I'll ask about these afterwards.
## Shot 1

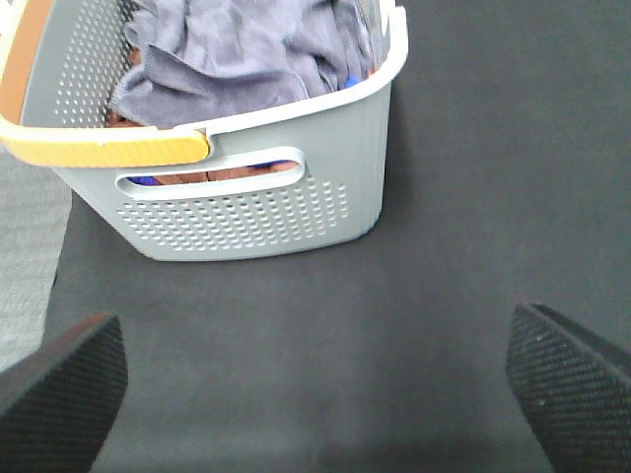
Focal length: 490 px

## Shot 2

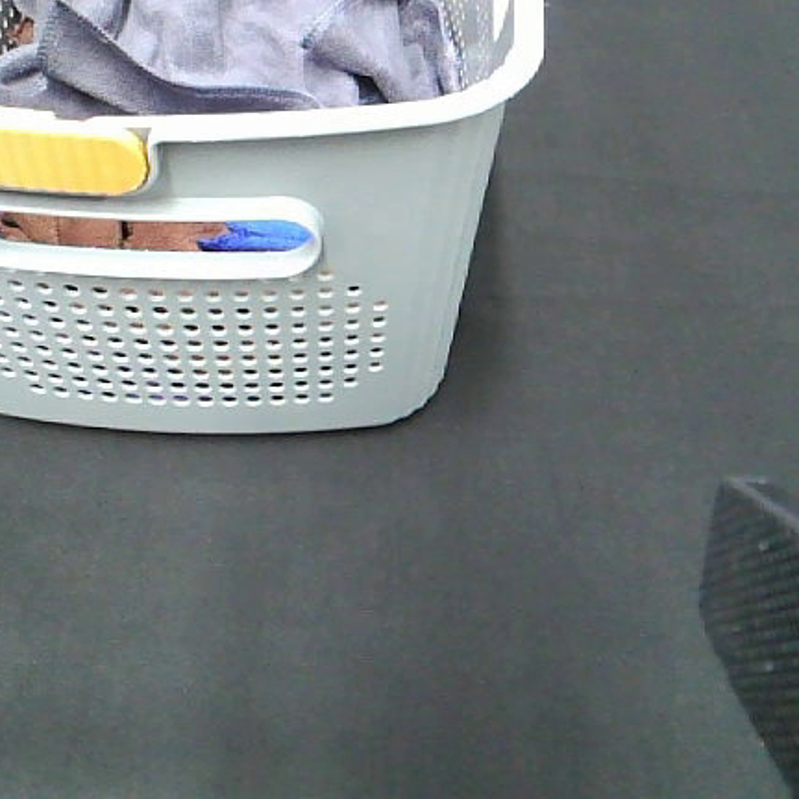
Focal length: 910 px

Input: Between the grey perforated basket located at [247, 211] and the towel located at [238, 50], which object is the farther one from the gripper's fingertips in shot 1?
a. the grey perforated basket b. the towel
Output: b
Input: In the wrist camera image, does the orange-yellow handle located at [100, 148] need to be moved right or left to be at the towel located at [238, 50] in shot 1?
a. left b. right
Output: b
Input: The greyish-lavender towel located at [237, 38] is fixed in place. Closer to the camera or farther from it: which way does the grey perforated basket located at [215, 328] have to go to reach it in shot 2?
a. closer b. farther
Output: b
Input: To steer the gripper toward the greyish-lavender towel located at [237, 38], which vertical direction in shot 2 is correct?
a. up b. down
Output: a
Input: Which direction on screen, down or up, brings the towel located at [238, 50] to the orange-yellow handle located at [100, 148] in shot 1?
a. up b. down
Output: b
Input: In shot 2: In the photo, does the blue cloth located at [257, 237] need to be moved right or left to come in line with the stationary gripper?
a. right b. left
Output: a
